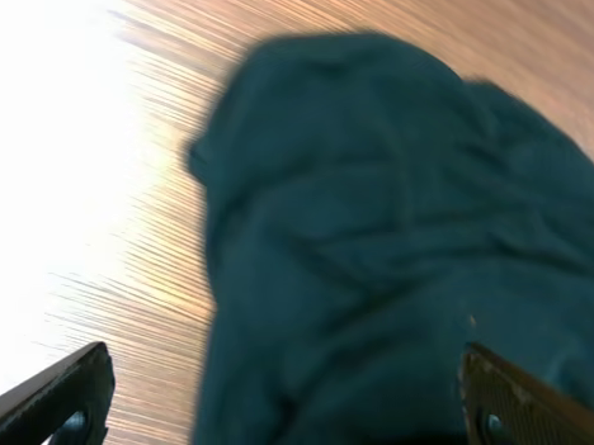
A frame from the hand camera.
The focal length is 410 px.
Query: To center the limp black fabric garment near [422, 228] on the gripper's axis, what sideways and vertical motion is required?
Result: 0.089 m right, 0.055 m down
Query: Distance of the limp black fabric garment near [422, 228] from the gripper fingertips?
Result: 0.202 m
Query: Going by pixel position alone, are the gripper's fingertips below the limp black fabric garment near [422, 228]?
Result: yes
